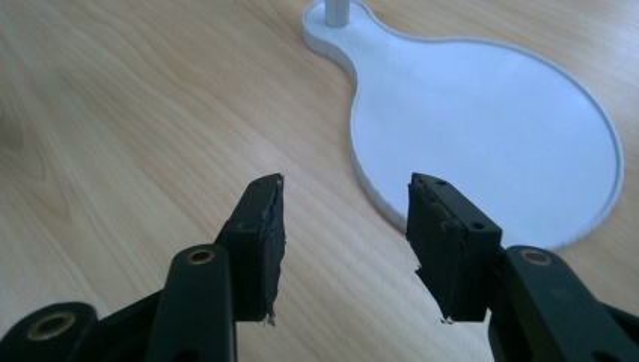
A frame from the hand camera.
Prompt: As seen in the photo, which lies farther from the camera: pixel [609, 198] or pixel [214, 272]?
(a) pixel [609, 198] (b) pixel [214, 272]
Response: a

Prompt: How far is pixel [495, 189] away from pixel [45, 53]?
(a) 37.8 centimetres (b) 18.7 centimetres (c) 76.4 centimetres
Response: a

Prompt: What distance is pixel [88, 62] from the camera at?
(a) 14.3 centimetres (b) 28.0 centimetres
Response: b

